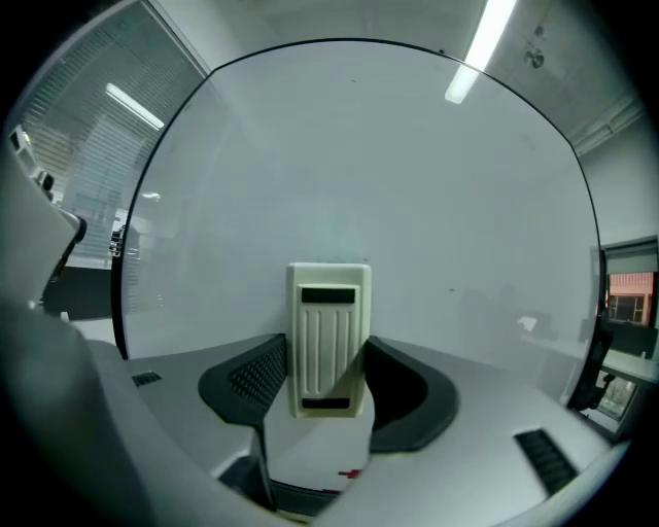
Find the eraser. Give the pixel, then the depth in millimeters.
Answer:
[330, 310], 94 millimeters

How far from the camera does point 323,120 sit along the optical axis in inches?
6.32

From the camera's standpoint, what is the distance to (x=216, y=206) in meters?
0.148

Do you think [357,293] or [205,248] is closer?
[357,293]

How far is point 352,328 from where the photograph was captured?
0.091 metres

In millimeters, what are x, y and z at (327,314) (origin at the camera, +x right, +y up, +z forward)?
(-1, -33, 93)

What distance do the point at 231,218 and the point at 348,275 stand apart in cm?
13.8

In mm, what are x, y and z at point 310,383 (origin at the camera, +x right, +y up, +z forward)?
(-13, -78, 84)

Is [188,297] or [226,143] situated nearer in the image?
[188,297]

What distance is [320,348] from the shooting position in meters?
0.088

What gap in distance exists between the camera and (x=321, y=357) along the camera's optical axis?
3.43 inches

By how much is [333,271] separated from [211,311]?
0.136 m

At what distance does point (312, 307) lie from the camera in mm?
94

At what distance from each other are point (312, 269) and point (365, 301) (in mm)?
39

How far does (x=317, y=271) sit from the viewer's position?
0.097 m

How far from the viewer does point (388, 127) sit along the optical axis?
157 mm

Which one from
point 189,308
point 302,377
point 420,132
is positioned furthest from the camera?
point 420,132

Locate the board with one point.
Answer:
(361, 176)

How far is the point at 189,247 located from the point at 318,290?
0.162 metres
